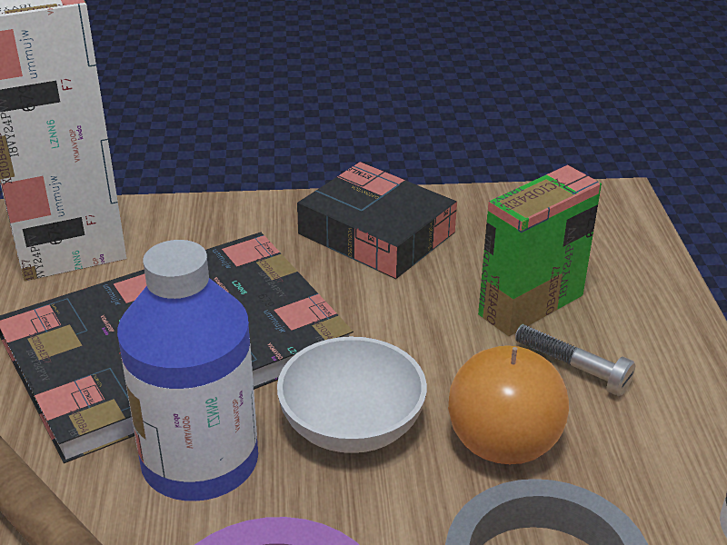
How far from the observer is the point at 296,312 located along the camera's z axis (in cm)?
65.3

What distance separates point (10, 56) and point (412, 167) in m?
1.888

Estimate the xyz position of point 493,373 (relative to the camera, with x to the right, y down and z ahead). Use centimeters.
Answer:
(6.8, 5.3, 54.6)

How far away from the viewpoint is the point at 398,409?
59.7 cm

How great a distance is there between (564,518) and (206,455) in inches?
7.27

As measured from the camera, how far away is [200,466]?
1.758ft

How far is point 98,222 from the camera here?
0.700 metres

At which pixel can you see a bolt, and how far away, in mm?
[581, 359], 621 mm

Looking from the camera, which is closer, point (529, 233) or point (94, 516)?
point (94, 516)

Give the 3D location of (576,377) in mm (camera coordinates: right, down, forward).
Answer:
(129, 63, 630)

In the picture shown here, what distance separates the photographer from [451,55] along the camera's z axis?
2968mm

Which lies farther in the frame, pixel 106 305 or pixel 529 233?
pixel 106 305

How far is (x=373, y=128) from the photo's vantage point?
2.623m

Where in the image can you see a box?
(537, 248)

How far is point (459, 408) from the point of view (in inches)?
21.74

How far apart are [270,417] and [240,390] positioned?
8.0 cm

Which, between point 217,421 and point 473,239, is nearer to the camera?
point 217,421

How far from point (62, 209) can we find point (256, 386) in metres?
0.184

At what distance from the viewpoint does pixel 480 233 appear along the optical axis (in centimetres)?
75.3
